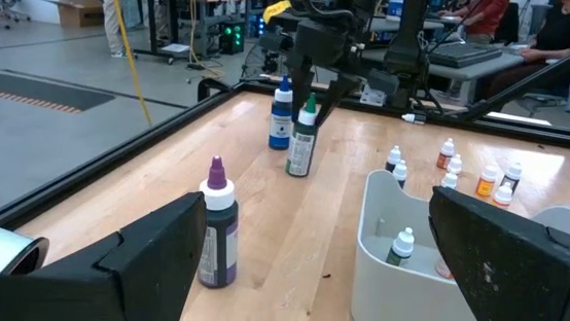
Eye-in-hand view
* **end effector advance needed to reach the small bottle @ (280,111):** 38.1 centimetres.
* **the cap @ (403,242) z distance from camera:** 27.1 centimetres.
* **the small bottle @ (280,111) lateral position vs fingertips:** Left by 1.8 centimetres.
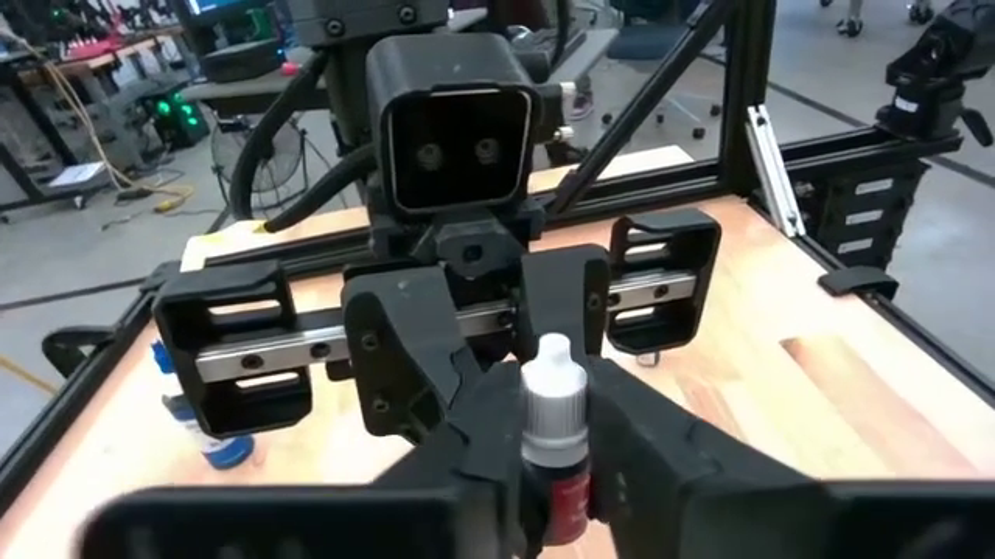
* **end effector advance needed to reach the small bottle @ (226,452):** 20.6 centimetres.
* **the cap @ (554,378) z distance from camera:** 9.8 centimetres.
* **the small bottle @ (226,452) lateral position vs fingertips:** Left by 21.3 centimetres.
